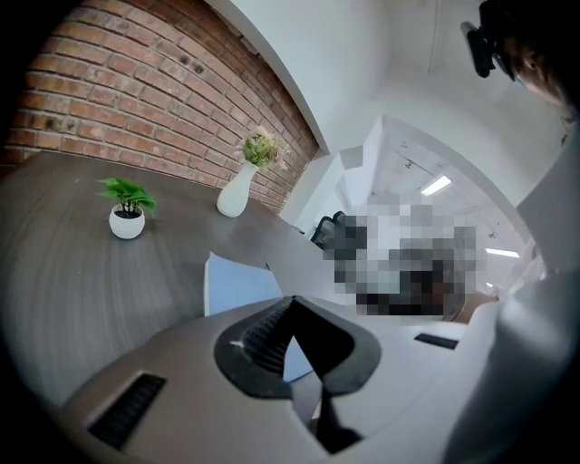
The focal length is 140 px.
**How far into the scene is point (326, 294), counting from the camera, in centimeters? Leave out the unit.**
37.7

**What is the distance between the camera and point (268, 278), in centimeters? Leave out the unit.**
28.5

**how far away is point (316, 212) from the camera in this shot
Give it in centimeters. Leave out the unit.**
154.6

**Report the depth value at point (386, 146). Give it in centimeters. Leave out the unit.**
264.5

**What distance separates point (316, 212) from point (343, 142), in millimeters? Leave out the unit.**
781

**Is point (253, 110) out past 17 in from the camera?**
Yes.

